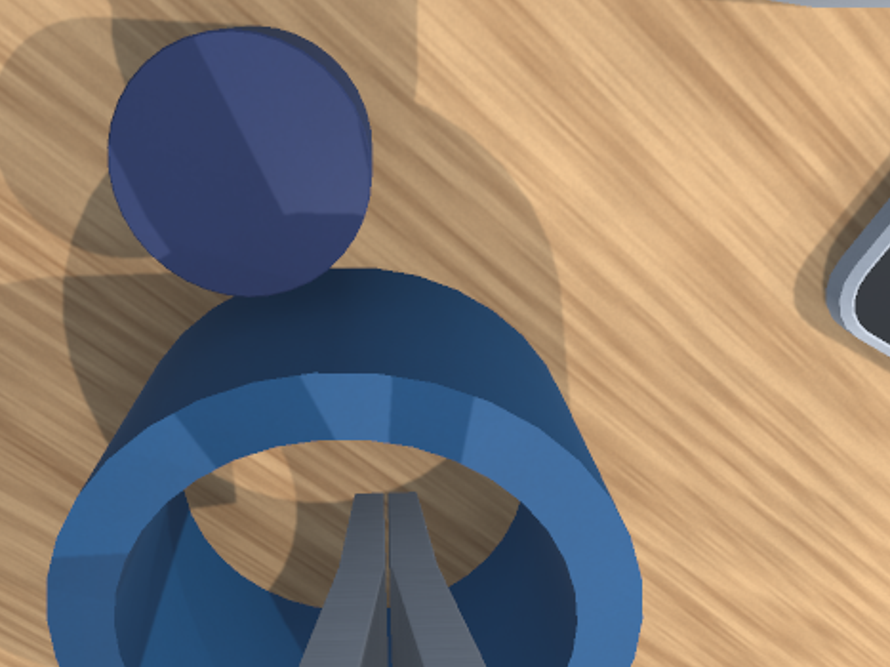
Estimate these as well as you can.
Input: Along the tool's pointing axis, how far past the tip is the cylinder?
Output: 0.4 inches
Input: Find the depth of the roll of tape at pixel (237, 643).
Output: 6.5 inches
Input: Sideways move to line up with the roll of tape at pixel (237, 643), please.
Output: 1.2 inches to the left
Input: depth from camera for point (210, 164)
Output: 4.6 inches
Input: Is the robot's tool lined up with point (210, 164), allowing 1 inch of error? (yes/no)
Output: no
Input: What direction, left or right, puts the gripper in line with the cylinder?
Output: left
